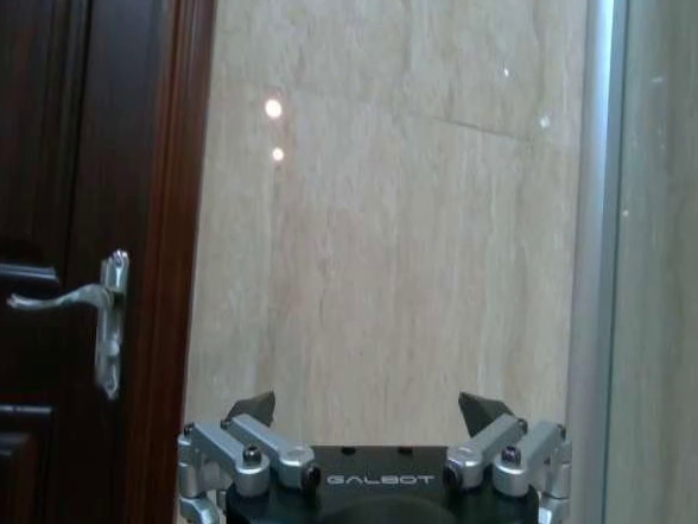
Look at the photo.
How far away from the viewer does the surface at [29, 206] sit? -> about 50.5 centimeters
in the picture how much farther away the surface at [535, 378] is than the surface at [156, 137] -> about 8.4 centimeters
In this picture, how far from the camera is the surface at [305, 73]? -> about 48.5 centimeters
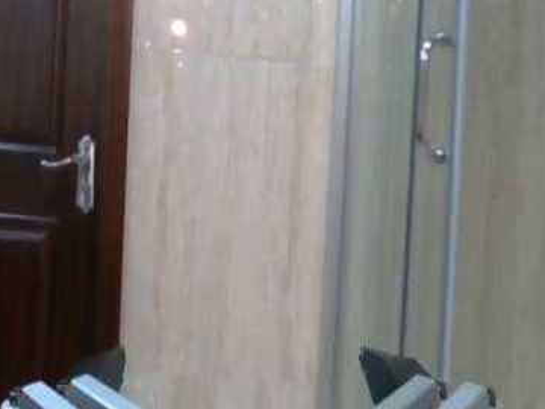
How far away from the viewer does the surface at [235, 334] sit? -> about 120.7 centimeters
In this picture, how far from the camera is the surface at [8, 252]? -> about 119.0 centimeters
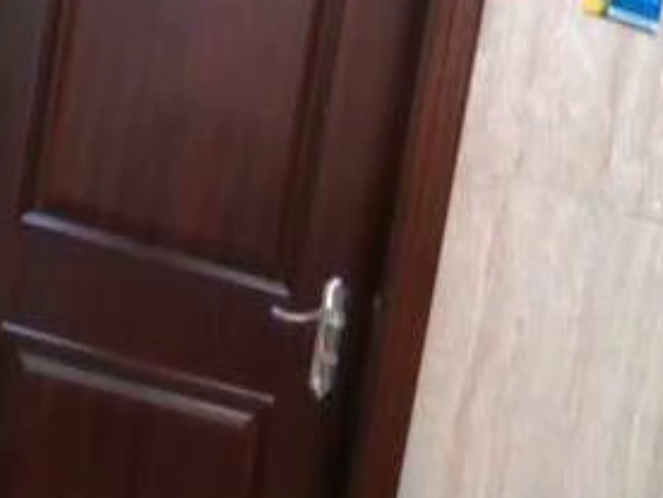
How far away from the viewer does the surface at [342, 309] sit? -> about 125.9 centimeters
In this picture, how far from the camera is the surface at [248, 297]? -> about 123.6 centimeters
